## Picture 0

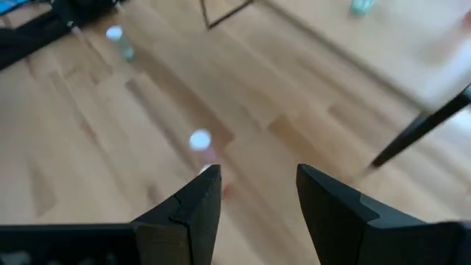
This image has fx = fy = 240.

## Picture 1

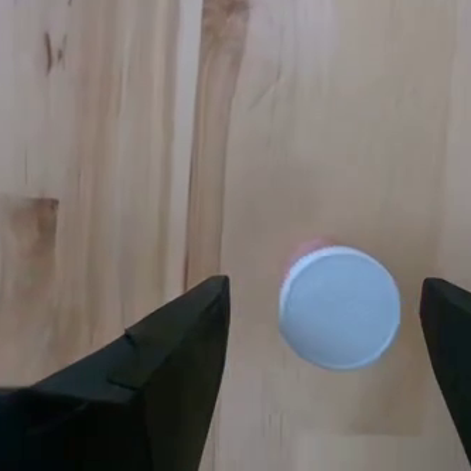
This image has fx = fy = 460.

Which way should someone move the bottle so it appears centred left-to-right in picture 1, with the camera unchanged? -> left
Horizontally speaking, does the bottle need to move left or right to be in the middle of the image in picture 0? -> right
